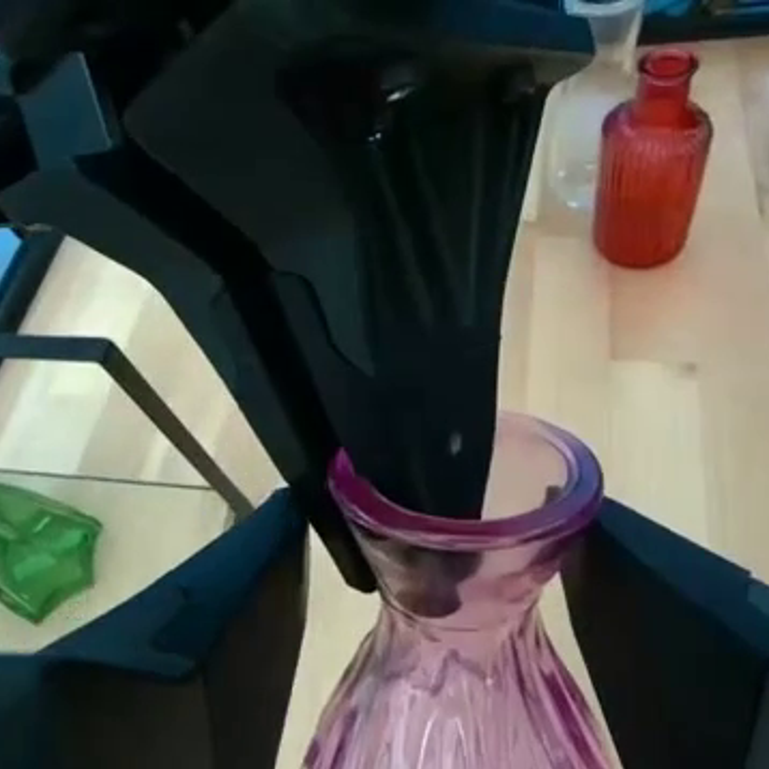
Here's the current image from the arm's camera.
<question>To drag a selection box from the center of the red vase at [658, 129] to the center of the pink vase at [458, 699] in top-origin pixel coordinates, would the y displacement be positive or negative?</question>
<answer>positive</answer>
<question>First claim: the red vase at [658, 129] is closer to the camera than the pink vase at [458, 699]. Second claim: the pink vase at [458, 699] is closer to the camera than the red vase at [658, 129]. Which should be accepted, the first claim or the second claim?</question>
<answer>the second claim</answer>
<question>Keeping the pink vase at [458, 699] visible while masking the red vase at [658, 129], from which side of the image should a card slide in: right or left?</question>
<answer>right</answer>
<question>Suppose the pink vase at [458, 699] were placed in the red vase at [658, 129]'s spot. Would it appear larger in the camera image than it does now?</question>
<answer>no</answer>
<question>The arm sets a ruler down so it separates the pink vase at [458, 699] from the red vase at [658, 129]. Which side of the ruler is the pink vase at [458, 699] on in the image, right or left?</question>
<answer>left</answer>
